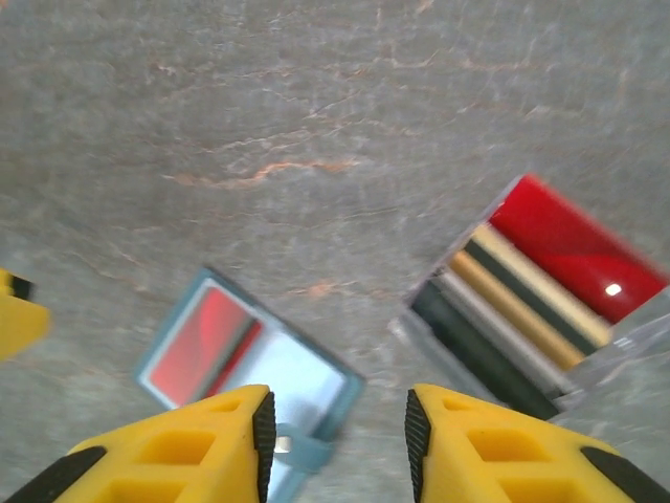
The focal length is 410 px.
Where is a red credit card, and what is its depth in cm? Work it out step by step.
Pixel: (587, 259)
Endpoints: (556, 279), (599, 224)
Span in pixels = √((599 - 556)² + (279 - 224)²) = 70 px
True span ≈ 3.6 cm
Depth = focal length × true span / span in pixels = 410 × 3.6 / 70 = 21.1 cm
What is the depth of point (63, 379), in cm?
34.3
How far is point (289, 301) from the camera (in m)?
0.31
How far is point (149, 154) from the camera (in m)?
0.38
